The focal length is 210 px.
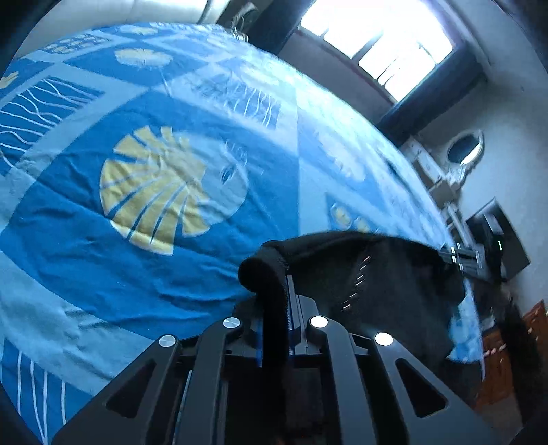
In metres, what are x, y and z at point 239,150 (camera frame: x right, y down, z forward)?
(-0.038, -0.083, 0.212)

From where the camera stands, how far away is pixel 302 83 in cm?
73.9

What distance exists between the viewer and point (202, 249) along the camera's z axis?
0.131m

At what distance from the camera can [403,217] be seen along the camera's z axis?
1.419 ft

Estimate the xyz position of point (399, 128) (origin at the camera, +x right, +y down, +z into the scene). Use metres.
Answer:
(1.845, -1.457, 2.431)

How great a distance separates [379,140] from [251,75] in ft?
2.795

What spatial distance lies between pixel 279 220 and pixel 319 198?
83mm

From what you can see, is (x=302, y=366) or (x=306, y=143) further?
(x=306, y=143)

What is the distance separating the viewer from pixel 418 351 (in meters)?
0.153

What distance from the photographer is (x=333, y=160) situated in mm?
352

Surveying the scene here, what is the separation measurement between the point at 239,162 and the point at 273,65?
0.839 meters

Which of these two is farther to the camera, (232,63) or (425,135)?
(425,135)

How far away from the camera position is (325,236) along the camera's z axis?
0.169 m

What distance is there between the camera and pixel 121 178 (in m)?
0.119

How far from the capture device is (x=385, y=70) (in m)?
2.067

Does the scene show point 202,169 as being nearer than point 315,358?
No

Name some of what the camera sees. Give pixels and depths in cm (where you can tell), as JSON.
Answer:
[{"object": "dark screen", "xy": [514, 250]}, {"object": "blue patterned bedspread", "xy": [144, 205], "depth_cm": 12.1}, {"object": "oval mirror", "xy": [462, 154]}]

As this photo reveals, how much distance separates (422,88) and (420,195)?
2.526 metres
